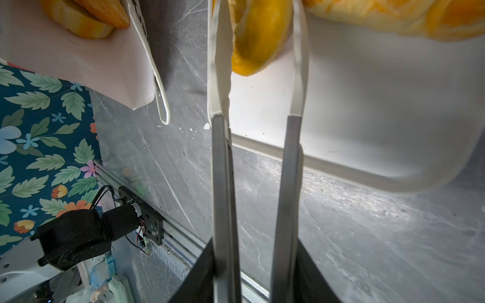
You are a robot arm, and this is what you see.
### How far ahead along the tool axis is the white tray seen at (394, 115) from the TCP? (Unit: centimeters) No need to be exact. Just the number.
6

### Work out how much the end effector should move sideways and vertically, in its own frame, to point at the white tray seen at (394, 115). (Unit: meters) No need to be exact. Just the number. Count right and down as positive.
[+0.10, -0.05]

